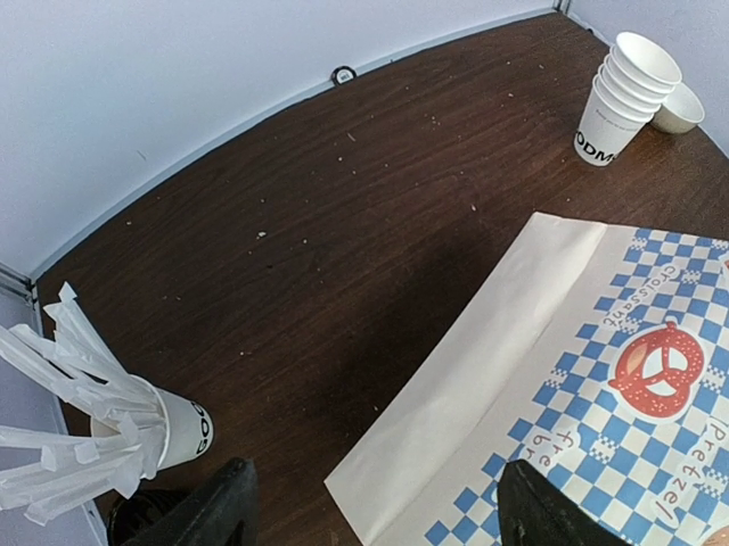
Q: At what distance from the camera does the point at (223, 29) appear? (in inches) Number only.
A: 15.1
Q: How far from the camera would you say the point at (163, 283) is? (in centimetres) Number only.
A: 42.3
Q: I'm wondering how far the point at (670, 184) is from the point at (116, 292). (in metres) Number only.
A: 0.794
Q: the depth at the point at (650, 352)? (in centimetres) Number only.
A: 16.3
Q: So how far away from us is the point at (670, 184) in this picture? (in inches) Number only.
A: 17.4
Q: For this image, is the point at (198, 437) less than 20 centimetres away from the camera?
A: No.
